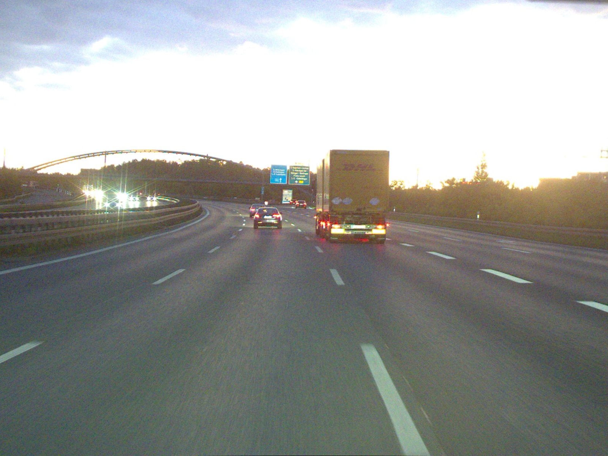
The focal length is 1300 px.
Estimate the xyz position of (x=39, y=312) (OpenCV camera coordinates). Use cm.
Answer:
(-383, 121, 1890)

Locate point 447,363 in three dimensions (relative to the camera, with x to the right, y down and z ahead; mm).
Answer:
(1425, 1337, 12925)

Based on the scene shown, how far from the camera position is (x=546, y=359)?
13283 millimetres

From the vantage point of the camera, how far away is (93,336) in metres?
15.4

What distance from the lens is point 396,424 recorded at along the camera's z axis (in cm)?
931

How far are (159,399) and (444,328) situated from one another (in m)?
6.93

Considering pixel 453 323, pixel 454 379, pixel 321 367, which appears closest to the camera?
pixel 454 379

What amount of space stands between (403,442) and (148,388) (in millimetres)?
3152

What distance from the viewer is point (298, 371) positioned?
12309 mm

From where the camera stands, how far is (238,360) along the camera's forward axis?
1313cm

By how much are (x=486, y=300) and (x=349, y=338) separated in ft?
21.9

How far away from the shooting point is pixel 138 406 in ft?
32.9

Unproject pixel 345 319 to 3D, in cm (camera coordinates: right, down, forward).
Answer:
(58, 125, 1795)

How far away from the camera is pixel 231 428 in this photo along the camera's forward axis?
9.00 metres

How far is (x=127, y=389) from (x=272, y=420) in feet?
6.58

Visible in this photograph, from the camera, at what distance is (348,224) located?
179ft

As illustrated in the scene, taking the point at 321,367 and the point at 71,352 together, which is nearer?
the point at 321,367

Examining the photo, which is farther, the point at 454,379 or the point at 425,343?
the point at 425,343

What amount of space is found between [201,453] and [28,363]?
4.93m

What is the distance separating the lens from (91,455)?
8020 millimetres

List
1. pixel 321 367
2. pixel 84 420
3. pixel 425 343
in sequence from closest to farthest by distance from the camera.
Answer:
pixel 84 420 < pixel 321 367 < pixel 425 343

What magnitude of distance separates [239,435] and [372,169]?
45753 mm

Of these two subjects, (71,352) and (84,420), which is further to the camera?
(71,352)
